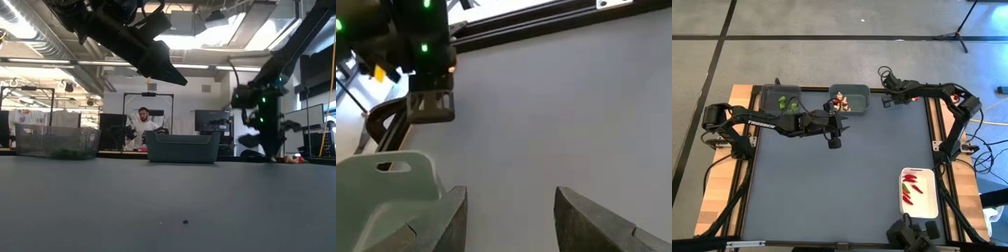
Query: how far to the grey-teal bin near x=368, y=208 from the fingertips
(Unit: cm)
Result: 29.3 cm
